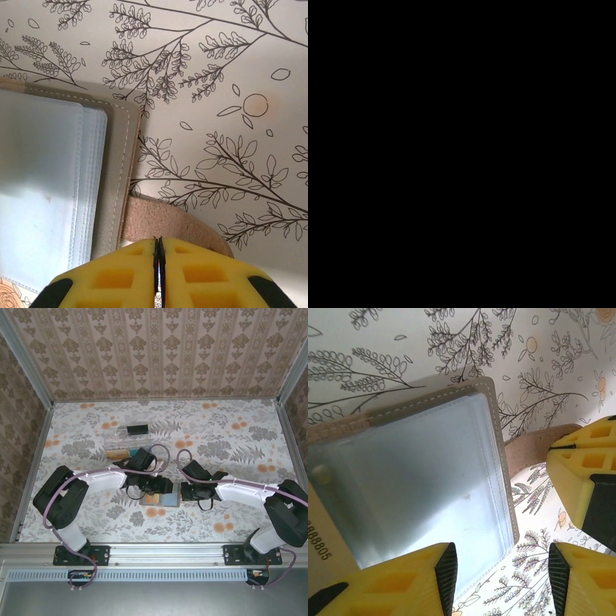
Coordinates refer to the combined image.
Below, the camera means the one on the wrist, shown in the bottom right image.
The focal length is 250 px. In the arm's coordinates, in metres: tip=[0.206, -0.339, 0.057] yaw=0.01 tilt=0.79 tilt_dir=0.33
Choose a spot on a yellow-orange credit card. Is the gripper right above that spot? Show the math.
Yellow-orange credit card: at (310, 556)
Where the gripper would land: (452, 524)
Gap right in the image ≈ -0.054 m
Gap up in the image ≈ 0.009 m (measured in the arm's xy plane; from this camera angle, the point appears below the landing spot)
Image right, in the arm's axes = (cos(yaw), sin(yaw)) = (cos(0.01), sin(0.01)) = (1.000, 0.010)
Image up, in the arm's axes = (-sin(yaw), cos(yaw)) = (-0.010, 1.000)
Move = gap right × image right + gap up × image up = -0.054 × (1.000, 0.010) + 0.009 × (-0.010, 1.000) = (-0.054, 0.008) m
New position = tip + move = (0.206, -0.339) + (-0.054, 0.008) = (0.152, -0.331) m
Length of the move = √((-0.054)² + 0.008²) = 0.055 m
Lined up (within 0.02 m)? 0.055 ≥ 0.02, so no
